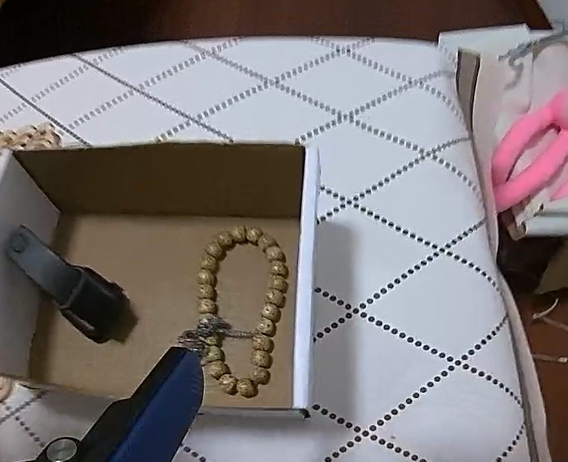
If I'm looking through this camera, how far away is the spot located at [75, 285], in mm?
=> Roughly 216 millimeters.
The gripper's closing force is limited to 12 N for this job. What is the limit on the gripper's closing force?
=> 12 N
Find the distance between point [161, 24] and the camera. Give it in mm.
=> Roughly 1026 millimeters.
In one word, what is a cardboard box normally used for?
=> Storage
Compared to the cardboard box located at [304, 266], how much farther from the lens is point [355, 193], in mm?
=> Roughly 94 millimeters.
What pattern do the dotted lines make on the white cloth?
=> A diamond pattern
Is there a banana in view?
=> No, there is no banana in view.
